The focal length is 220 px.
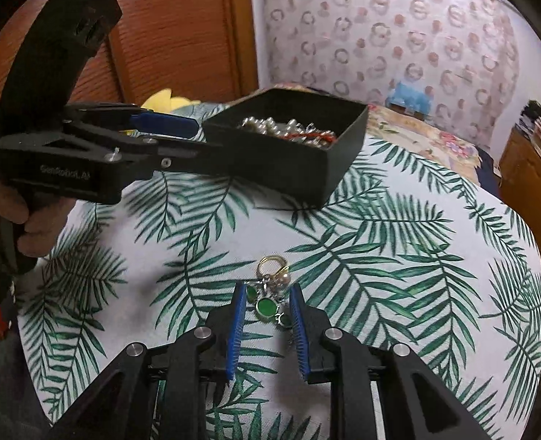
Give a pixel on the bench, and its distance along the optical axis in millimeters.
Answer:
(396, 252), 149 millimeters

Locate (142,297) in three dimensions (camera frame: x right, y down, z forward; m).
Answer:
(-0.095, 0.056, 0.139)

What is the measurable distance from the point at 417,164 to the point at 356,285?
187 mm

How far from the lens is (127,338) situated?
117 mm

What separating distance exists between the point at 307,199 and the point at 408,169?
13.8 centimetres

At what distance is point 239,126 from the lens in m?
0.236

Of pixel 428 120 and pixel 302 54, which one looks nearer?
pixel 428 120

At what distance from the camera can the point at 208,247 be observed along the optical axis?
16.5 cm

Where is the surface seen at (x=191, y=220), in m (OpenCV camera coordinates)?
(-0.068, 0.000, 0.186)

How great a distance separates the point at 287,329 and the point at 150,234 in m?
0.141

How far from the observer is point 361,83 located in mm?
1581

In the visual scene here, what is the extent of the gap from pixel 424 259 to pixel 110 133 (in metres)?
0.215

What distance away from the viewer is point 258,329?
0.122 m

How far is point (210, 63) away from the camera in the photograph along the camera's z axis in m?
0.983

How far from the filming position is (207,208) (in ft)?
0.638

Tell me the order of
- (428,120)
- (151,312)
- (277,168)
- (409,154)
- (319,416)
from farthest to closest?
1. (428,120)
2. (409,154)
3. (277,168)
4. (151,312)
5. (319,416)

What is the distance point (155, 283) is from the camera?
0.147 meters

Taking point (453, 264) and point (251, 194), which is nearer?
point (453, 264)
